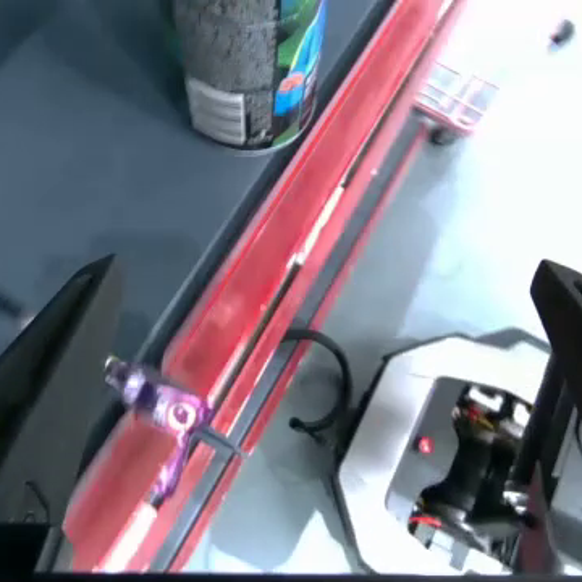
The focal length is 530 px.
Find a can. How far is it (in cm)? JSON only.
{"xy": [248, 39], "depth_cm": 19.1}
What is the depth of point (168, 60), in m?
0.259
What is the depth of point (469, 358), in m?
1.026
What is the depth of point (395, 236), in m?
1.254
